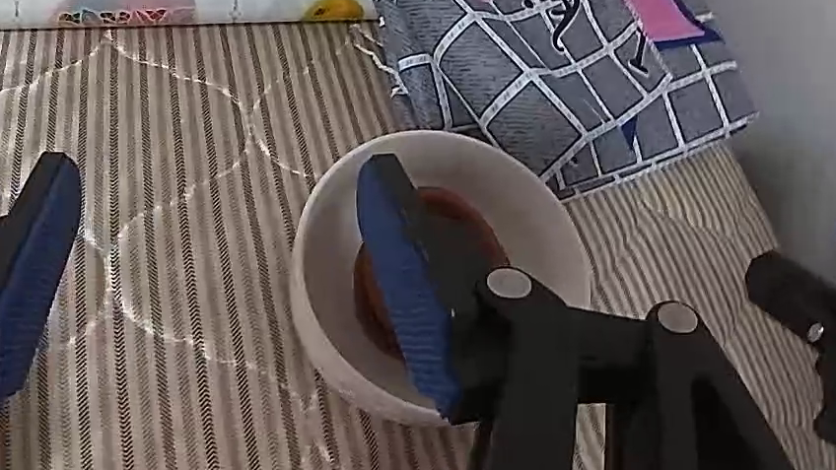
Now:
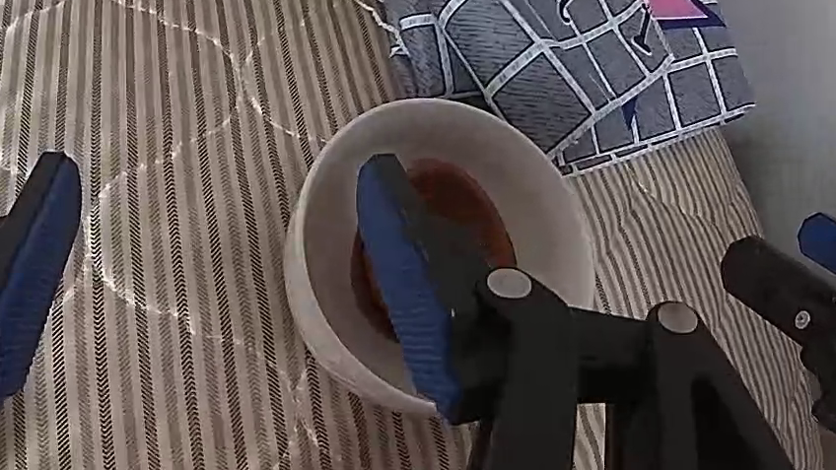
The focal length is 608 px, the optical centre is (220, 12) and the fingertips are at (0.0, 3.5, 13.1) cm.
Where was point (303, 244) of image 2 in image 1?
[304, 270]
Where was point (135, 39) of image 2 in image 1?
[149, 92]
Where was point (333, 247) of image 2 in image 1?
[336, 273]
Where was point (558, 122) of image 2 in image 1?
[550, 146]
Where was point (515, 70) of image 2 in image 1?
[505, 100]
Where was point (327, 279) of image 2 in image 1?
[331, 303]
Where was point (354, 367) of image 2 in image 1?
[362, 384]
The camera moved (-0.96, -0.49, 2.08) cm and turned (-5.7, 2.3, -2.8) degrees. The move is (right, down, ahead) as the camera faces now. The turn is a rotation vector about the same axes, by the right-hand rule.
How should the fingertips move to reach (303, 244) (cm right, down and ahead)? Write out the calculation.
In image 1: (304, 270)
Lens distortion: too large to triangulate
Depth by eye: about 17.8 cm
Right of the camera: about 2.6 cm
Down from the camera: about 7.2 cm
Offset = (right, down, depth) - fingertips = (2.6, 7.2, 17.8) - (0.0, 3.5, 13.1) = (2.6, 3.7, 4.7) cm
Is that point where the fingertips would close? no
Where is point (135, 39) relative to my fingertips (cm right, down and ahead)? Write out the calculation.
In image 1: (149, 92)
Lens distortion: small
Corrected for the turn = (149, 92) rotated by (5.7, -2.3, 2.8) degrees = (122, 27)
Disparity in x = 122 - 135 = -13 px
Pixels from centre = 122 - 220 = -98 px
Depth = (focal length * move right - pixels from centre * move ahead) / disparity = (608 * (-0.96) - (-98) * 2.08) / (-13) = (-583.68 - (-203.84)) / (-13) = -379.84 / (-13) = 29.2 cm
Right of the camera = (x - centre x) * depth / focal length = (135 - 220) * 29.2 / 608 = -4.1 cm
Down from the camera = (y - centre y) * depth / focal length = (39 - 12) * 29.2 / 608 = 1.3 cm
Offset = (right, down, depth) - fingertips = (-4.1, 1.3, 29.2) - (0.0, 3.5, 13.1) = (-4.1, -2.2, 16.1) cm
Is that point where the fingertips would close? no
